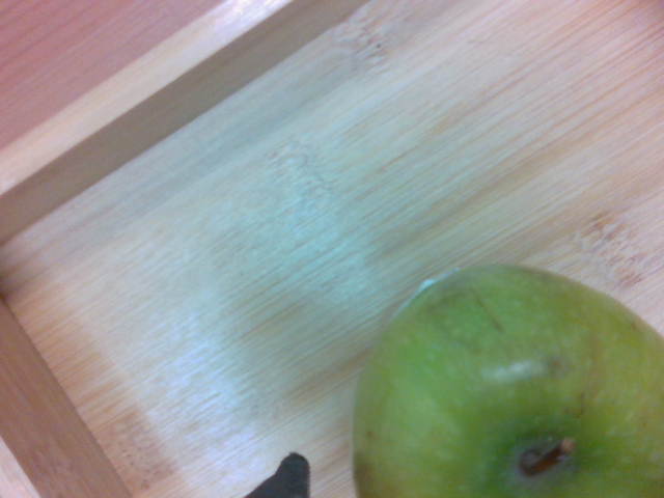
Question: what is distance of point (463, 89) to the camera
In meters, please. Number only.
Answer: 0.17

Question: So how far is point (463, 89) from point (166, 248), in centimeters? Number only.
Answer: 9

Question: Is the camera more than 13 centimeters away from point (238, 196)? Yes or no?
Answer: Yes

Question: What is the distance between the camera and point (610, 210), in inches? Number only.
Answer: 7

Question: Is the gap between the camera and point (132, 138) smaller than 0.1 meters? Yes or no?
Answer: No

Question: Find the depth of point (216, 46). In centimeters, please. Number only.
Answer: 14

